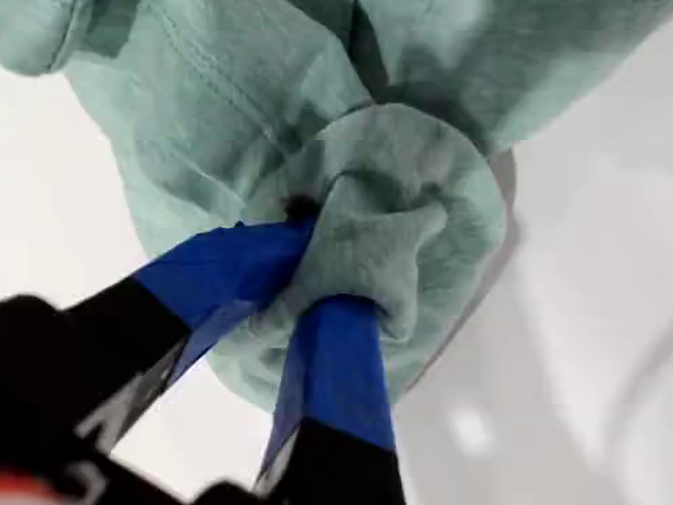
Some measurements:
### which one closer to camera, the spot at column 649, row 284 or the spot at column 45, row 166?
the spot at column 649, row 284

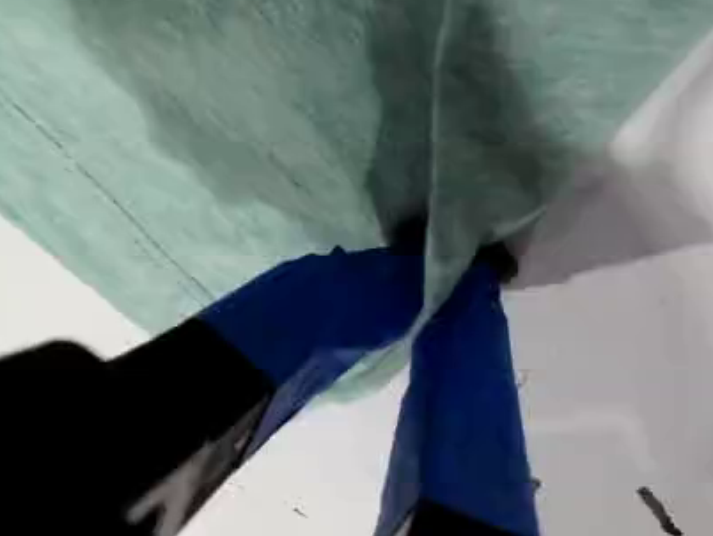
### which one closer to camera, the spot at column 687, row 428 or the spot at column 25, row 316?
the spot at column 687, row 428

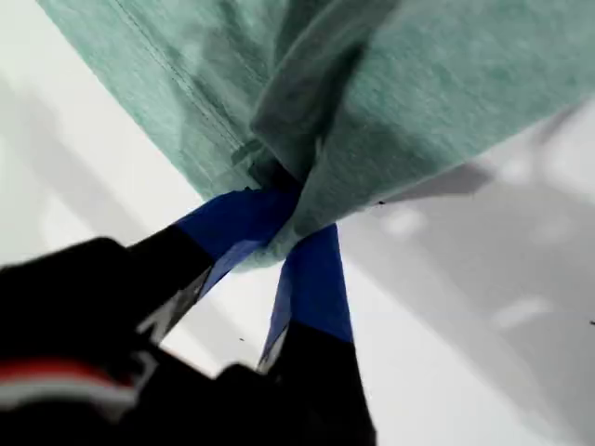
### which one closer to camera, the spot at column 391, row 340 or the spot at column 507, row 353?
the spot at column 507, row 353

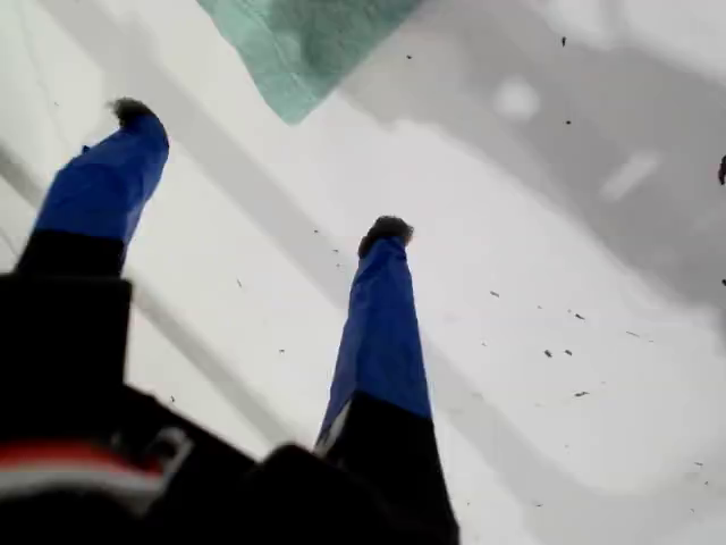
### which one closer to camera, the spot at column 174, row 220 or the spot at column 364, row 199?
the spot at column 364, row 199

